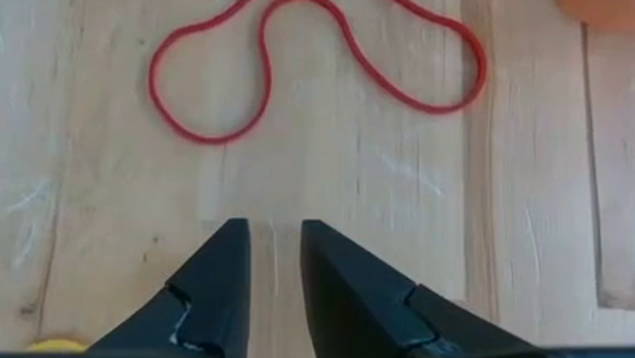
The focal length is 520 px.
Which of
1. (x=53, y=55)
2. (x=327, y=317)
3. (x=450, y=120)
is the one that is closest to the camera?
(x=327, y=317)

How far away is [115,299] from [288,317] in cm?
5.4

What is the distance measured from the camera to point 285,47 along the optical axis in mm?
176

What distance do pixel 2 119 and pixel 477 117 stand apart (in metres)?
0.158

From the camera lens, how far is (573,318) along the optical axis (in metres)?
0.181

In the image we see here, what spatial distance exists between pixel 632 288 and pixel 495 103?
0.074 m

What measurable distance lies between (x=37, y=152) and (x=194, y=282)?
4.37 inches

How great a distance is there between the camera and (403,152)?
0.179 meters

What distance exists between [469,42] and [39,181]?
15.2cm

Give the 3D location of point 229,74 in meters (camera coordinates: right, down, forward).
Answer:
(-0.030, -0.035, 0.171)

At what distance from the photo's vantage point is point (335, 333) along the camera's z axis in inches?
3.46

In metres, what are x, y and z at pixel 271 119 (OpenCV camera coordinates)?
(-0.016, -0.020, 0.172)

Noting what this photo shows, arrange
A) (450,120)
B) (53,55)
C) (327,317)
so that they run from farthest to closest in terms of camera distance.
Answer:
(450,120) → (53,55) → (327,317)

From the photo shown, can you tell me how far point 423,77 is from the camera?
18.4 centimetres

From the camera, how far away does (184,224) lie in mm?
162

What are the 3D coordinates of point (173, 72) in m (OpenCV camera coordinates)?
(-0.048, -0.035, 0.167)

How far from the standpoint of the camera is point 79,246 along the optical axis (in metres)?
0.154

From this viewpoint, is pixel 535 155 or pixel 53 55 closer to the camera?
pixel 53 55

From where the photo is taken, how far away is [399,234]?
0.174m

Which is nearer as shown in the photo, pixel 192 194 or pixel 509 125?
pixel 192 194

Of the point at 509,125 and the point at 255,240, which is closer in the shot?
the point at 255,240

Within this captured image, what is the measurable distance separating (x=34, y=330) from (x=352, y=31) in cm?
14.1

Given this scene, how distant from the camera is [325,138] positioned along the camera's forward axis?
174 millimetres
